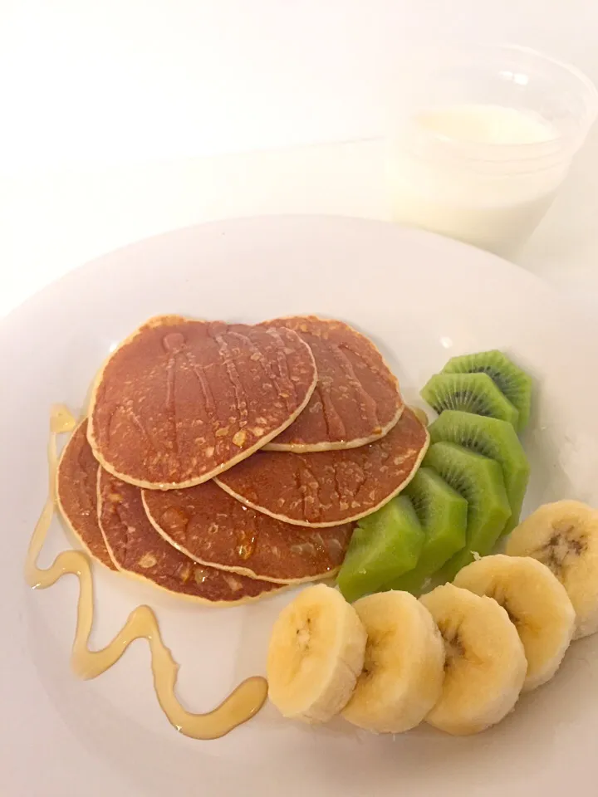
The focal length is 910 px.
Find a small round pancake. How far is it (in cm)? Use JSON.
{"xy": [195, 398], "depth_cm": 29.1}
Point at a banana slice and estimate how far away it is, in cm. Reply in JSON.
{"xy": [474, 660], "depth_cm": 23.2}
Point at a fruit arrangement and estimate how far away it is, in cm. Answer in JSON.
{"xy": [449, 483], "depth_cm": 28.8}
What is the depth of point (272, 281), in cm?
34.0
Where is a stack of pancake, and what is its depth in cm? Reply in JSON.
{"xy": [237, 455], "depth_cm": 27.7}
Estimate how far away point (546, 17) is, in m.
0.357
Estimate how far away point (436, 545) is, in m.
0.268
